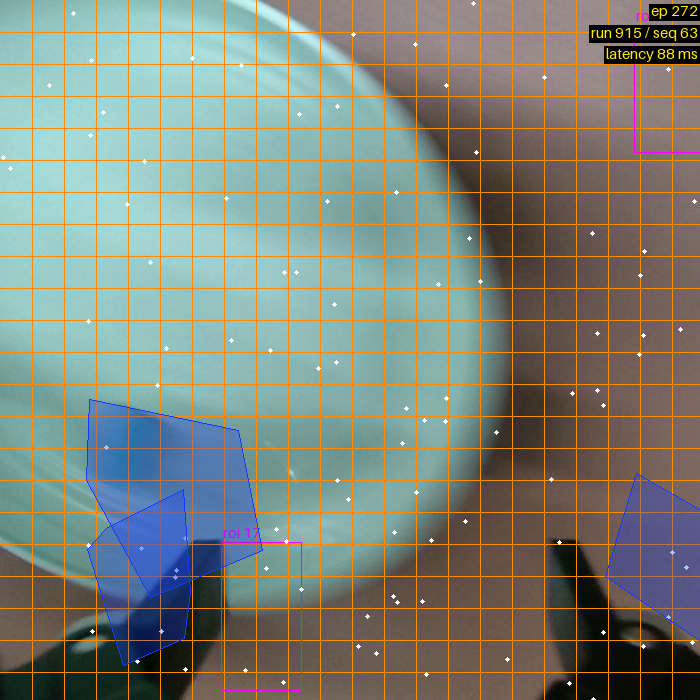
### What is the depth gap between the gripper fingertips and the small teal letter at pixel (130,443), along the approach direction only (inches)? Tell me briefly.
1.9in along the approach axis.

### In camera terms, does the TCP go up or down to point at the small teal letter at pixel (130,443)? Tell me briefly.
Go up to aim at the small teal letter at pixel (130,443).

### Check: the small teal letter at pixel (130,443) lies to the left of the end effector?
Yes.

